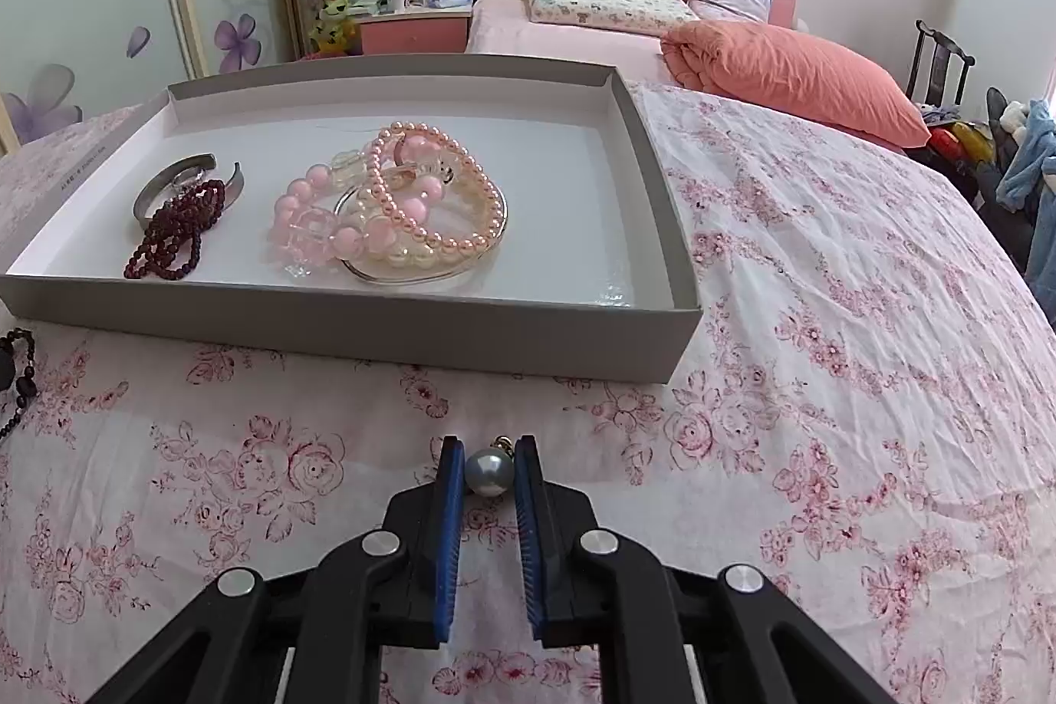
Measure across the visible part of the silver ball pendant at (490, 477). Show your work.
Actual size ≈ 1.3 cm
Endpoints: (482, 449), (496, 496)
Apparent size = sqrt((496 - 482)^2 + (496 - 449)^2) = 49 px
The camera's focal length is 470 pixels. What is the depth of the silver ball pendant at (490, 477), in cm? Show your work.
Depth = focal length * actual size / apparent size = 470 * 1.3 / 49 = 12.5 cm
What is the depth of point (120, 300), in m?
0.133
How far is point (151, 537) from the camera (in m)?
0.105
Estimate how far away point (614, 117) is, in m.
0.237
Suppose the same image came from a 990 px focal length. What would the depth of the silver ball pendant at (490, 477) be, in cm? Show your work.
Depth = focal length * actual size / apparent size = 990 * 1.3 / 49 = 26.3 cm
